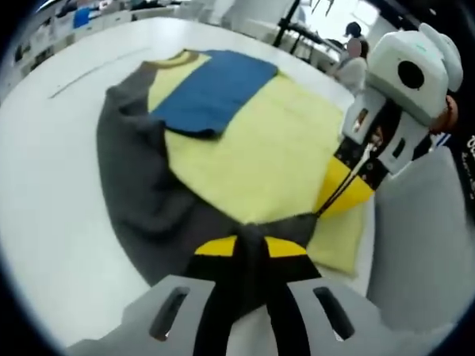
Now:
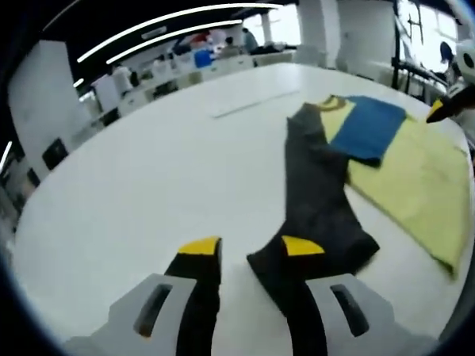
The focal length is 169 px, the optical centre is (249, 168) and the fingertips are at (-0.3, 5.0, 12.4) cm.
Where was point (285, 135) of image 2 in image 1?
[101, 111]
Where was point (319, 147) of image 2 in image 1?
[131, 120]
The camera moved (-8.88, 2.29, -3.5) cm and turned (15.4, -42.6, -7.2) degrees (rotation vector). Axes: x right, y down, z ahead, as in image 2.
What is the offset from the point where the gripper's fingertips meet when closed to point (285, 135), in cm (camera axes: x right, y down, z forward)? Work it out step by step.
Same point in image 1: (101, 111)
Lens distortion: too large to triangulate
Depth by eye ≈ 28.3 cm
Right of the camera ≈ 6.2 cm
Down from the camera ≈ -5.5 cm
From the fingertips = (right, down, depth) − fingertips = (6.2, -5.5, 28.3) − (-0.3, 5.0, 12.4) = (6.5, -10.5, 15.9) cm
Would closing now pinch that exact spot? no
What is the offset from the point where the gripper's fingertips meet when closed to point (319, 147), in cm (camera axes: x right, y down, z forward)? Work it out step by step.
Same point in image 1: (131, 120)
Lens distortion: too large to triangulate
Depth by eye ≈ 22.9 cm
Right of the camera ≈ 10.2 cm
Down from the camera ≈ -3.1 cm
From the fingertips = (right, down, depth) − fingertips = (10.2, -3.1, 22.9) − (-0.3, 5.0, 12.4) = (10.5, -8.1, 10.5) cm
Would closing now pinch that exact spot? no
